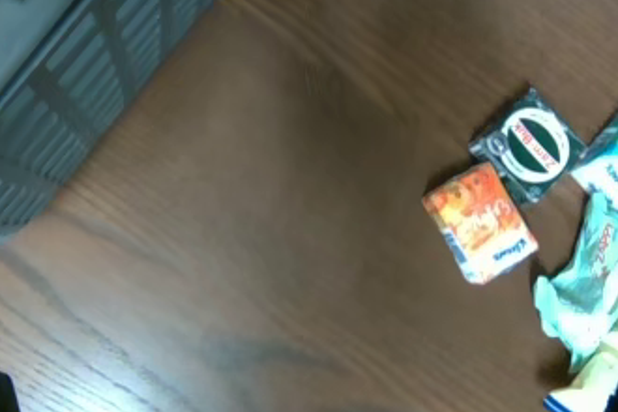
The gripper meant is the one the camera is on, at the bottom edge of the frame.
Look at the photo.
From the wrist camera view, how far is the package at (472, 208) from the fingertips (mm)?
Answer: Approx. 356 mm
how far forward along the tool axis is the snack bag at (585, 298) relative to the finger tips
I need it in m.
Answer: Approx. 0.291 m
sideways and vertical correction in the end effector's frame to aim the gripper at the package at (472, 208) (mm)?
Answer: Right by 117 mm, down by 127 mm
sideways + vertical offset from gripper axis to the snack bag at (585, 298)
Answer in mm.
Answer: Right by 201 mm, down by 190 mm
